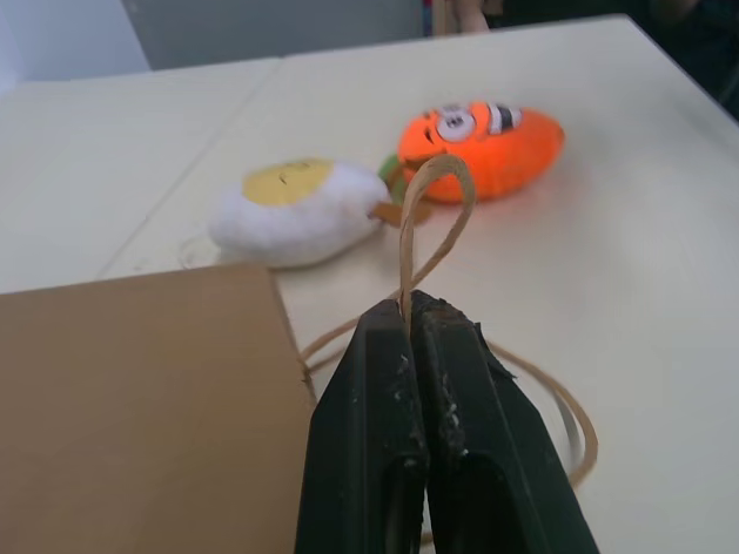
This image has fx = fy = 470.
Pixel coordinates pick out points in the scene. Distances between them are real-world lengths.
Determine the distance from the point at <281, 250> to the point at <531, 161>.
I'd say 15.8 centimeters.
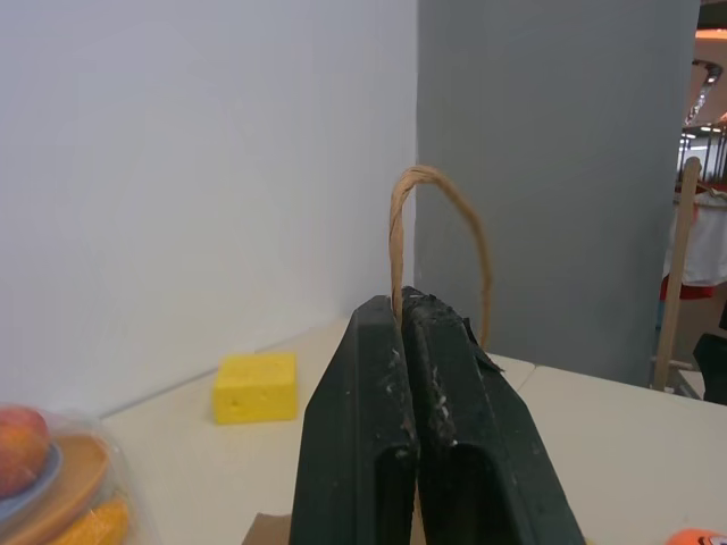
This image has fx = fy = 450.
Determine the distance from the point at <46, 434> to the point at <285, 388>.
I'd say 23.3 centimeters.
